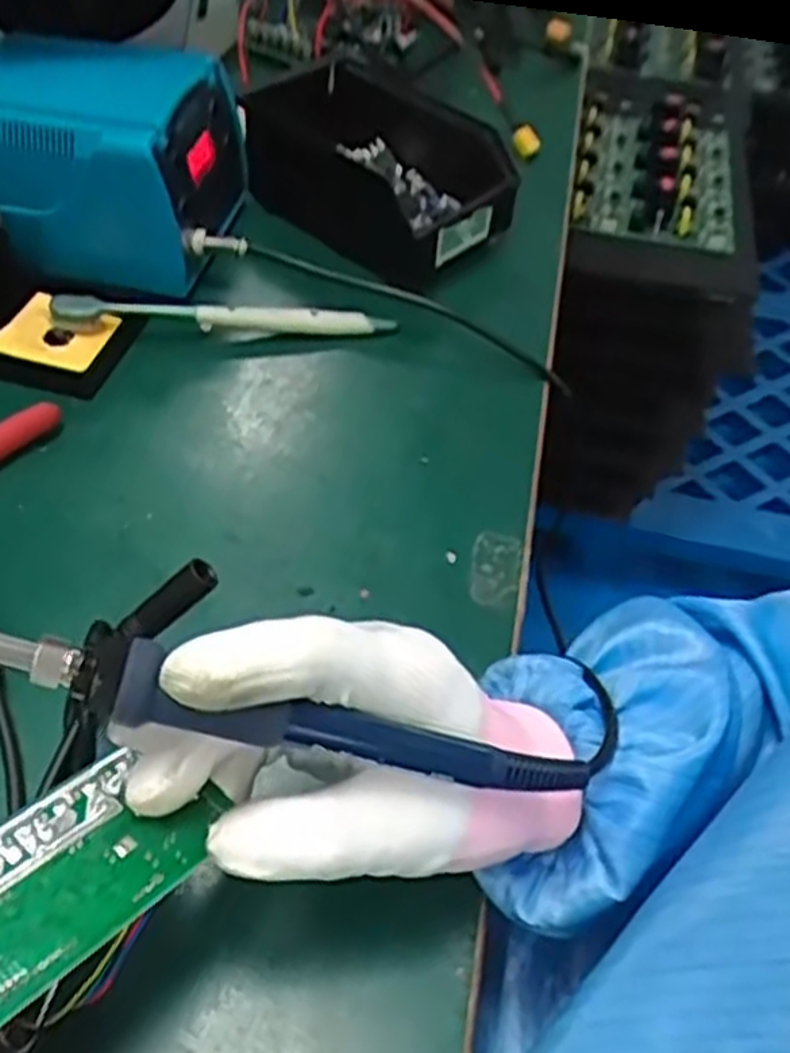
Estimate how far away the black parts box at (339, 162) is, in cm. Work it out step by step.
Endpoints: (248, 91), (498, 233)
Real span ≈ 17.6 cm
Span in the image = √((498 − 248)² + (233 − 91)²) = 288 px
Focal length ≈ 950 px
Depth = focal length × real span / span in the image = 950 × 17.6 / 288 = 58.1 cm
